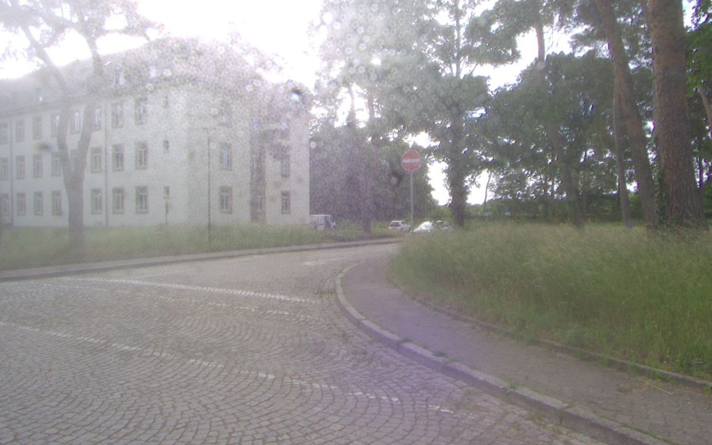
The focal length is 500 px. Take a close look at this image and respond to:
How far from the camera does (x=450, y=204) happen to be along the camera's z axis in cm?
1944

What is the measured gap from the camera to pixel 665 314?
5.36 m

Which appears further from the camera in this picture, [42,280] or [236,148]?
[236,148]

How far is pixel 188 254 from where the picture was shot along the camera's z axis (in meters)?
21.1

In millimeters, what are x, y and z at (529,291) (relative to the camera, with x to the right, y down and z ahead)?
(2423, 927, 7034)

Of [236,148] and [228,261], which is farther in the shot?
[236,148]

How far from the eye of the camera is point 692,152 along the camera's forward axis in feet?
31.3

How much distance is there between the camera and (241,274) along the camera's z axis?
14.3 meters

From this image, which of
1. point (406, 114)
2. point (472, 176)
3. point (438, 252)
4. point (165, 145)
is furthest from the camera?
point (165, 145)

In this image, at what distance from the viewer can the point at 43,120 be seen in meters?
47.9

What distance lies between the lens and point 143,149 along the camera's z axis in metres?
41.5

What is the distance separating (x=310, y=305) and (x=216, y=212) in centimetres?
3361

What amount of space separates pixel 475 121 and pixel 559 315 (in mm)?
12878

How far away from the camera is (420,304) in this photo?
8.86 m

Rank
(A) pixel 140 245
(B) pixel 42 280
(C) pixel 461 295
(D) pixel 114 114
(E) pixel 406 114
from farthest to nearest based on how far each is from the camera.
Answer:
1. (D) pixel 114 114
2. (A) pixel 140 245
3. (E) pixel 406 114
4. (B) pixel 42 280
5. (C) pixel 461 295

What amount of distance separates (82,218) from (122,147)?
28440mm

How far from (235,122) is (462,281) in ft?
124

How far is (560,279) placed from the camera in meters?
6.50

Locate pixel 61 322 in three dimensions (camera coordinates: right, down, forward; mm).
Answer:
(-4487, 1472, 7660)

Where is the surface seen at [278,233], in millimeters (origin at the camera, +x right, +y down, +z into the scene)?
(-4432, 617, 28777)

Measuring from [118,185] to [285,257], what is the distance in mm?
28592

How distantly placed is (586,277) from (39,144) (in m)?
54.3

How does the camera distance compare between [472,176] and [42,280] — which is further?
[472,176]
